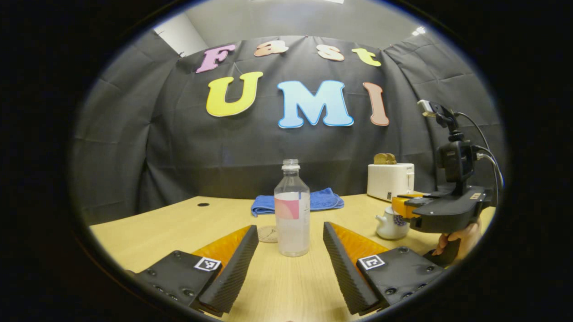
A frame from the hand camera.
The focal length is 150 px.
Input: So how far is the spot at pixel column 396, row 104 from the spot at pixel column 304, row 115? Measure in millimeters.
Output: Approximately 660 mm.
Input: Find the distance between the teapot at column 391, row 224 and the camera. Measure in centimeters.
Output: Looks like 22.0 cm.
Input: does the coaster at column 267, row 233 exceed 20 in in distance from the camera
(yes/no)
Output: No.
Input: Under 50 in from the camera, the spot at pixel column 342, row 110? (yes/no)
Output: Yes.
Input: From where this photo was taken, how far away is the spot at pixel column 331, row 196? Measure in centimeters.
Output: 57.0 cm.
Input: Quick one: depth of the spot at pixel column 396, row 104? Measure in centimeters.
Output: Estimated at 68.7 cm.
